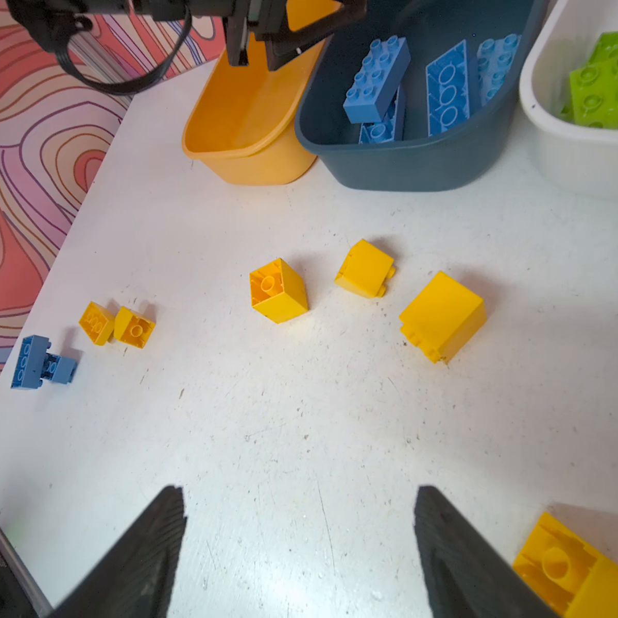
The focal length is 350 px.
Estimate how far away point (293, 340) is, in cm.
29.7
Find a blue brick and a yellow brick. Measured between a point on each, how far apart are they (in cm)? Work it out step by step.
Blue brick: pixel (370, 95), depth ≈ 28.1 cm
Yellow brick: pixel (366, 269), depth ≈ 25.7 cm
Gap across the image ≈ 13.5 cm
Depth gap = 28.1 - 25.7 = 2.4 cm
Straight-line distance = sqrt(gap across the image^2 + depth gap^2) = sqrt(13.5^2 + 2.4^2) = 13.7 cm
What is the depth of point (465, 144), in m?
0.22
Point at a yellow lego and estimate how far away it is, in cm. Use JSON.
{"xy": [579, 582], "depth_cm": 14.7}
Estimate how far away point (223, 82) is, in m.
0.42
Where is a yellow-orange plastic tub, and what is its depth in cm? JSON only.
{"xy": [239, 134], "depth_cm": 44.1}
